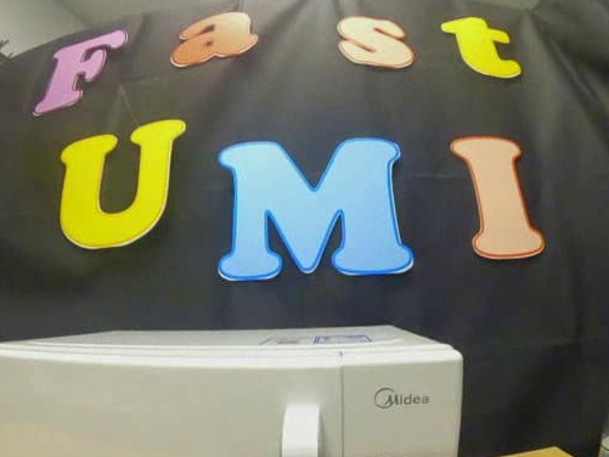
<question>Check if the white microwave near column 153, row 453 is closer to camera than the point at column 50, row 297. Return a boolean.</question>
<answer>true</answer>
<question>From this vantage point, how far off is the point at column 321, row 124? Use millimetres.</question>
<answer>approx. 769 mm</answer>
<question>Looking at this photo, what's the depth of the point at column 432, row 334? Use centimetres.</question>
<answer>approx. 61.1 cm</answer>
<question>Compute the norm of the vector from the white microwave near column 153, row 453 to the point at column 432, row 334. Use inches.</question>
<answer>approx. 20.6 in</answer>
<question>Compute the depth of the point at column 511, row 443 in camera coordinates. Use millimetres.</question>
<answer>approx. 530 mm</answer>
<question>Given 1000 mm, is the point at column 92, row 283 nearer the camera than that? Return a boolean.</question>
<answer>true</answer>
